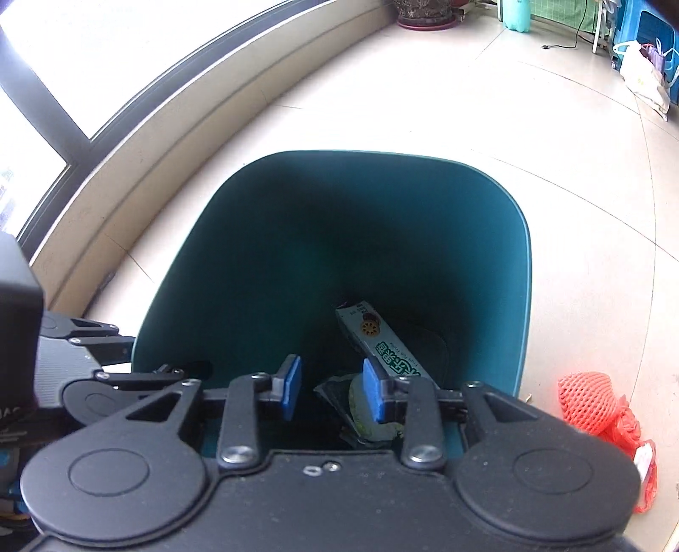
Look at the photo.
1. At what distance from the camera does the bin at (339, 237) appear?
Approximately 31.0 centimetres.
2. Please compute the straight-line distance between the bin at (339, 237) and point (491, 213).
Around 15.6 centimetres, point to point.
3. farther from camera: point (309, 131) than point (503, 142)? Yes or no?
yes
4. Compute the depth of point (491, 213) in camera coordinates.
Its depth is about 18.7 centimetres.
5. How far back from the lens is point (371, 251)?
Depth: 31.5 centimetres.
